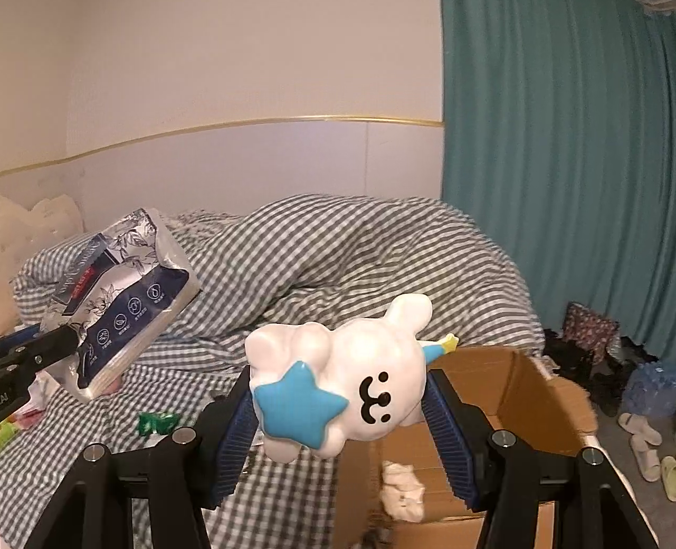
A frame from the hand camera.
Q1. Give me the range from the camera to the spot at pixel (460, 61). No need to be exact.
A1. 1.17 metres

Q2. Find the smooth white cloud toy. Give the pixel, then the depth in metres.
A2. (345, 383), 0.09 metres

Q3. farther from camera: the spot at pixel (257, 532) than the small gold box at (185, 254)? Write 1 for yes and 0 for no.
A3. This image doesn't seem to have a small gold box in it.

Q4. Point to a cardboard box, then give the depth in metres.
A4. (519, 410), 0.41 metres

